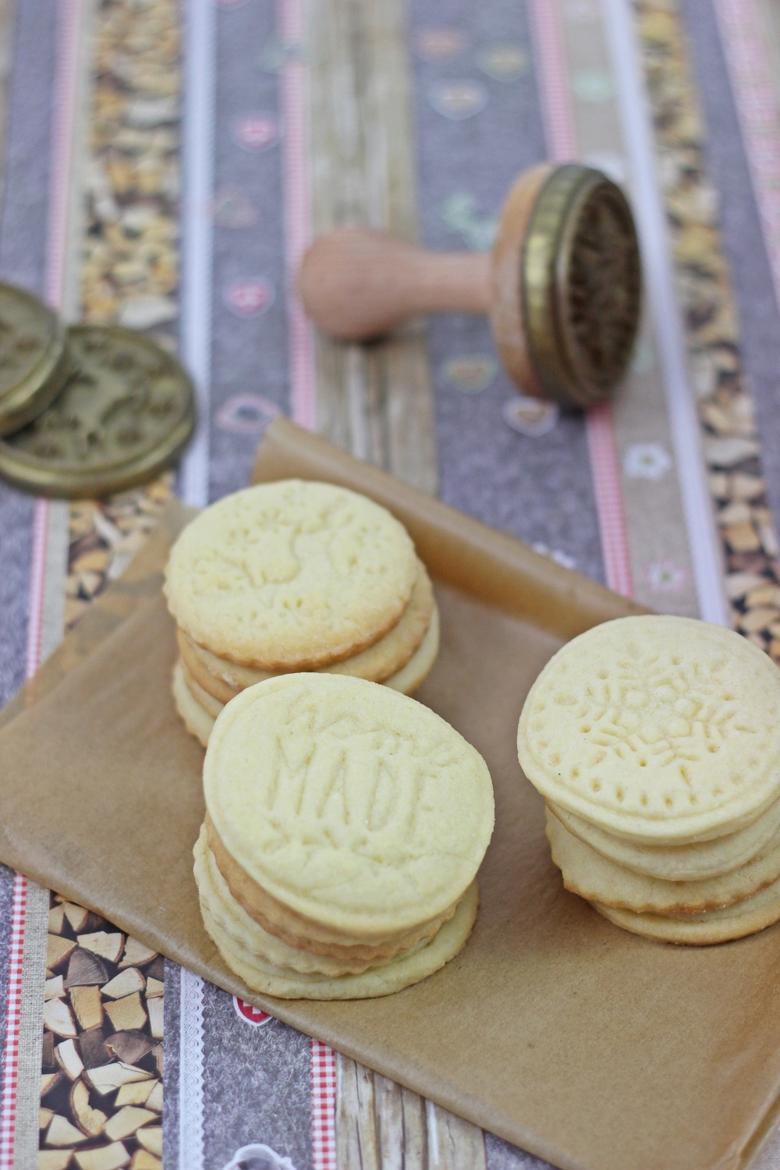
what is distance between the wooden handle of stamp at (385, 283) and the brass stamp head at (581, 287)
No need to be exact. 67 millimetres
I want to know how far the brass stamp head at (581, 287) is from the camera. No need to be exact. 542 millimetres
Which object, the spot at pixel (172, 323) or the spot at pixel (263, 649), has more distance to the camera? The spot at pixel (172, 323)
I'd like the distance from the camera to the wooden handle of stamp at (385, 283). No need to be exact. 579 millimetres
